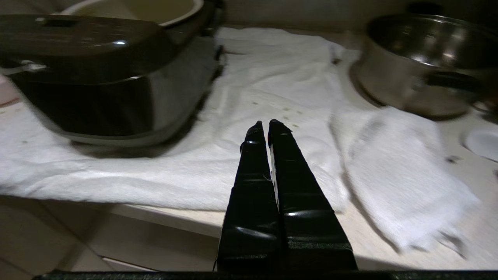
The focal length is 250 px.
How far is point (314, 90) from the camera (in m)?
0.528
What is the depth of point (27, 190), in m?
0.374
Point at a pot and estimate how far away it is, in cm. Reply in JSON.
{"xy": [426, 69], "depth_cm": 40.5}
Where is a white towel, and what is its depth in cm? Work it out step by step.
Pixel: (415, 199)
Edge pixels: (369, 111), (441, 242)
Size in the image = sqrt((441 - 369)^2 + (242 - 111)^2) = 149 px
Physical size: about 20.3 cm
Depth = focal length * physical size / size in the image = 250 * 20.3 / 149 = 34.1 cm
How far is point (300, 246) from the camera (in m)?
0.068
